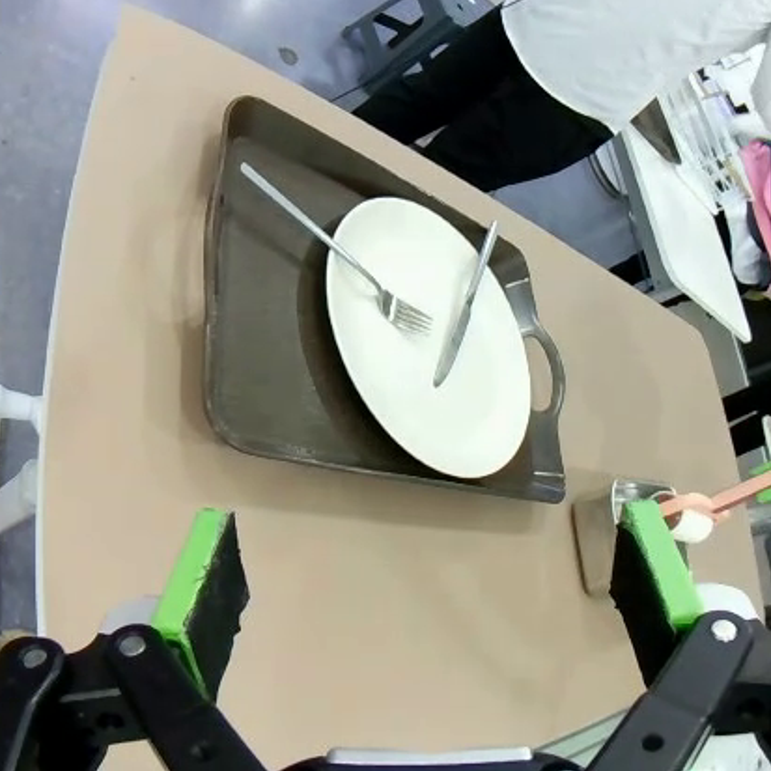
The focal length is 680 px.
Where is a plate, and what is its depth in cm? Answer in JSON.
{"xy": [463, 426], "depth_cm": 56.8}
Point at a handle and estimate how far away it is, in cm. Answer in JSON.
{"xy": [267, 189], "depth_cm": 48.3}
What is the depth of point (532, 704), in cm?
52.7
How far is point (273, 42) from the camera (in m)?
1.95
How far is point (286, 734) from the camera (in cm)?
35.9
